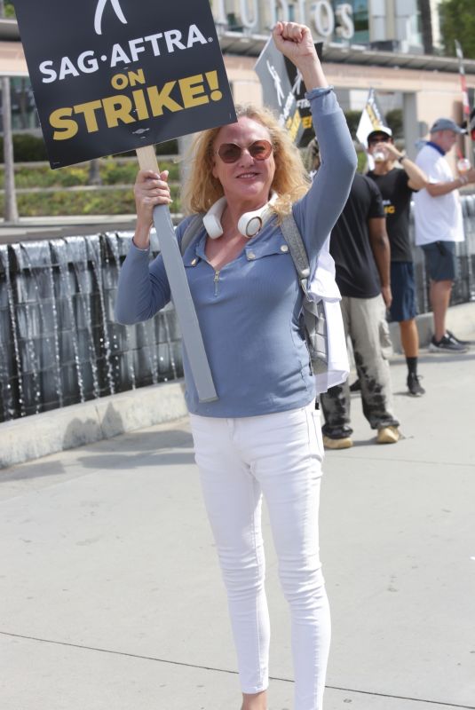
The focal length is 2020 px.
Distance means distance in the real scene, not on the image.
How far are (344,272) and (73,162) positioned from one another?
6223 mm

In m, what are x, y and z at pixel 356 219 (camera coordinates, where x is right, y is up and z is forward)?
(0.72, 0.82, 12.27)

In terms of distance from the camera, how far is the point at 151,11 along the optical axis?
20.1 ft

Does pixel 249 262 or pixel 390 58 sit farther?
pixel 390 58

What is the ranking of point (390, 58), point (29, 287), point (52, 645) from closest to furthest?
point (52, 645) < point (29, 287) < point (390, 58)

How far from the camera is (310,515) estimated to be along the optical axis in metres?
5.75

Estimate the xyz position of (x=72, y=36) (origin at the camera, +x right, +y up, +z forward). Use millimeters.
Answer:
(-503, 969, 6146)

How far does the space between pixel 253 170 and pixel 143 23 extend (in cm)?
62

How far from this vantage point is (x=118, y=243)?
1437cm

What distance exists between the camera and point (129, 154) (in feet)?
243

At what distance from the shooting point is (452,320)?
67.0ft

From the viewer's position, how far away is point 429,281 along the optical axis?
2121 centimetres

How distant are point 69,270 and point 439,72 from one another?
44382 millimetres

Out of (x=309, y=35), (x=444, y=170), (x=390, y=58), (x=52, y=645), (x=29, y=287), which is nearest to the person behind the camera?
(x=309, y=35)

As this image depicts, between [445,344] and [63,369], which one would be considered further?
[445,344]

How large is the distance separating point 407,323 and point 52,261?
300 cm

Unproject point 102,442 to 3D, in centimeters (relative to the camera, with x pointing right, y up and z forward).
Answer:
(-89, -57, 1326)

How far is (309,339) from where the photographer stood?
5.97 metres

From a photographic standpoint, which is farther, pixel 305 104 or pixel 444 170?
pixel 444 170

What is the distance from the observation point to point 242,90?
125ft

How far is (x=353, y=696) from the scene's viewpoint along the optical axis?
648 cm

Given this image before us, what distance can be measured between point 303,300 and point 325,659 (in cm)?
104

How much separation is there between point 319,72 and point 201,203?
2.42 feet
